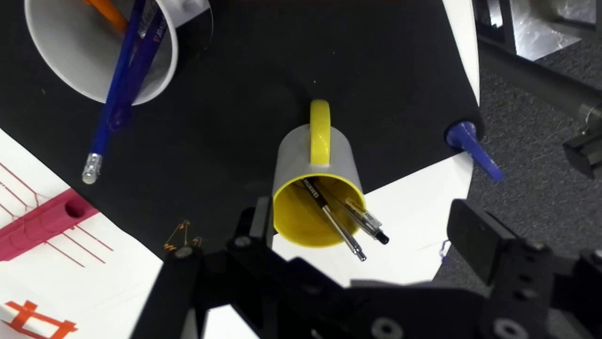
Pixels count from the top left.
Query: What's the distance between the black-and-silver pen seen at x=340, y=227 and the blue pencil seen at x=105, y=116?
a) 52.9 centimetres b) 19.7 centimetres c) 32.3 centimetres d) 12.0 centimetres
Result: b) 19.7 centimetres
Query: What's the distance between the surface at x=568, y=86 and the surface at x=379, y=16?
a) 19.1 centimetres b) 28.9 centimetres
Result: b) 28.9 centimetres
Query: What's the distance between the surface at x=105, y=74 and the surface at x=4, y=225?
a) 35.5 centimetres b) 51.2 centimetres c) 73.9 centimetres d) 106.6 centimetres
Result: a) 35.5 centimetres
